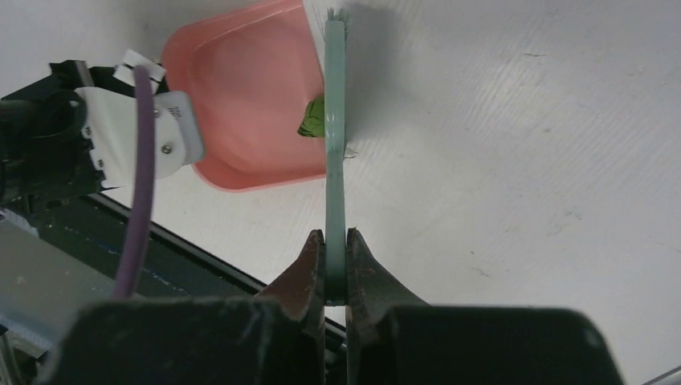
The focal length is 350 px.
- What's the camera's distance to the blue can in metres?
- No blue can in view.
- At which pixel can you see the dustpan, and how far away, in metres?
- (240, 104), 0.319m
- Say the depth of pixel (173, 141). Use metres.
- 0.191m.
